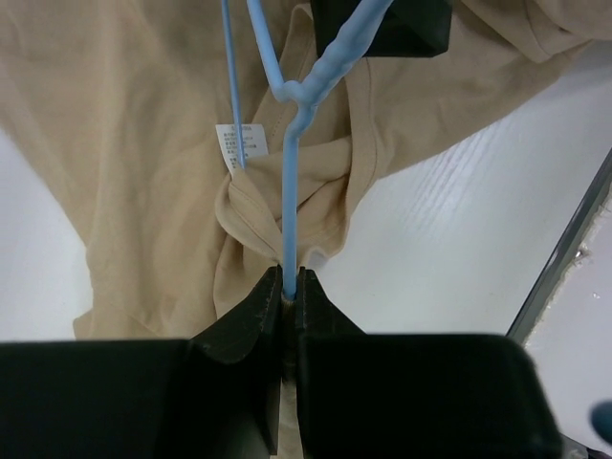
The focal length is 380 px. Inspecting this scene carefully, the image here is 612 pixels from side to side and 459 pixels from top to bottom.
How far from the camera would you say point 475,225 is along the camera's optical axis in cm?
26.5

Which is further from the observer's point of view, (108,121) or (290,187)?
(108,121)

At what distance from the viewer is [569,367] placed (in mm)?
276

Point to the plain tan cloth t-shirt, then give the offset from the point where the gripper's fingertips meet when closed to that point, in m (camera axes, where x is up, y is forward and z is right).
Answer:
(124, 143), offset (0.071, 0.078, -0.106)

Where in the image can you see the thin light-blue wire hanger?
(290, 191)

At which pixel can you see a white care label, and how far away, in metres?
(253, 141), 0.215 metres

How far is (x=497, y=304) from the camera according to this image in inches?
10.73

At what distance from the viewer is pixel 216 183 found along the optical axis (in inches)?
8.91

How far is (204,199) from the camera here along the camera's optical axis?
22.7 centimetres

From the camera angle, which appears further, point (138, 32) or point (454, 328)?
point (454, 328)

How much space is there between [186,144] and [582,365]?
0.32 metres

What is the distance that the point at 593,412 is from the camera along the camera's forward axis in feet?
0.92

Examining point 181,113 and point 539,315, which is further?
point 539,315

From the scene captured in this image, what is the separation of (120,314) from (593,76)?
0.36 m

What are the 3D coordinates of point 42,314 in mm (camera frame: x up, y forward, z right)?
(-54, 239, -172)

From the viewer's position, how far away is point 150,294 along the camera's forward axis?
234 mm

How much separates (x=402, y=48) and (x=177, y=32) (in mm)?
143

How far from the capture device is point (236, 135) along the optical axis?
213 millimetres

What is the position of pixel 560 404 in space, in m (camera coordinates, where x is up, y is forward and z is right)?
(-0.131, 0.278, 0.188)

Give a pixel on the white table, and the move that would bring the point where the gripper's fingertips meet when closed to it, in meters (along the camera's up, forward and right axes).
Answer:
(459,239), offset (0.012, 0.116, 0.113)

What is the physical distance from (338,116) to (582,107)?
18.5cm
